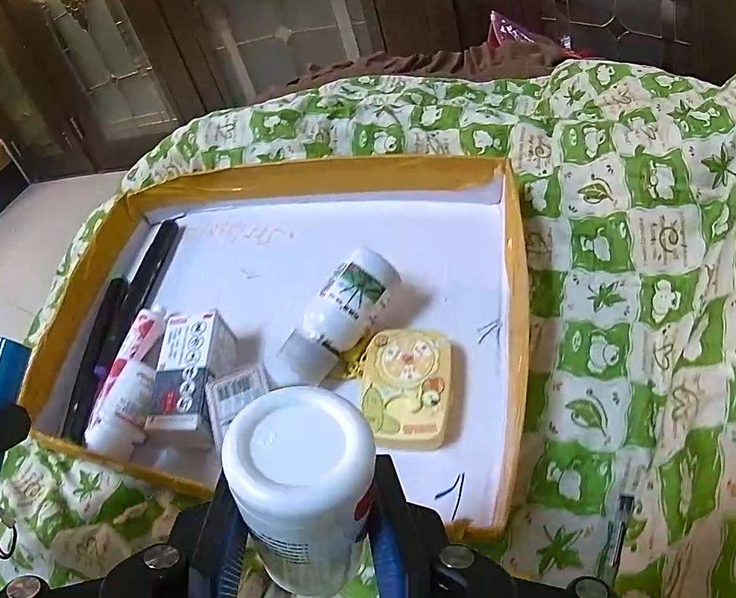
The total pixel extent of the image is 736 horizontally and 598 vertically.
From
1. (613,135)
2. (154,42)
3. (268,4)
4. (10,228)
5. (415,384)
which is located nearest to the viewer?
(415,384)

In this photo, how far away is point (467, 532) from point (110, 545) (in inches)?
7.77

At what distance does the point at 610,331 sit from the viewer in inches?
9.65

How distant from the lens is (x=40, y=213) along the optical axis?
1797 mm

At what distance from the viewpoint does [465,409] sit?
235 mm

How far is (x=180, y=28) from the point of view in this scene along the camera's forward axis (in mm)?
1188

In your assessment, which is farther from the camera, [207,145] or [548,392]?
[207,145]

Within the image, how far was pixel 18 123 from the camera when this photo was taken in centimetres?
179.3

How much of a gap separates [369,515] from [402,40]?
1149 mm

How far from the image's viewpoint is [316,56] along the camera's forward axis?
3.790 ft

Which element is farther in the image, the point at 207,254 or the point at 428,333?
the point at 207,254

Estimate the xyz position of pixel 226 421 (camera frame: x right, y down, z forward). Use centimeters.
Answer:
(-7.1, 6.1, 21.8)

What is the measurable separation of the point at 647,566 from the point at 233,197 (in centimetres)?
36.8

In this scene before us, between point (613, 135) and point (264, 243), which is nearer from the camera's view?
point (613, 135)

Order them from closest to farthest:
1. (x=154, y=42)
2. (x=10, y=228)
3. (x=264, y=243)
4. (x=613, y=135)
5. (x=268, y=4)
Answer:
(x=613, y=135), (x=264, y=243), (x=268, y=4), (x=154, y=42), (x=10, y=228)

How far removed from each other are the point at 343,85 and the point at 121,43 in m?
1.293

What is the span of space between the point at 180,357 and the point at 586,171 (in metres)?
0.283

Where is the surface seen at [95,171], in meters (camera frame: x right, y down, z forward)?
(-1.298, -0.671, 1.912)

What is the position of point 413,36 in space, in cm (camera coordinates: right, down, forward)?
(13.0, -64.1, 99.1)

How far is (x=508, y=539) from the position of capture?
189 millimetres

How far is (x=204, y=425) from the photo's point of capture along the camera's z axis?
223 mm

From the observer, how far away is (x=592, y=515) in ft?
0.615

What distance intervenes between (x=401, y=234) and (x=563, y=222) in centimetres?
11.2
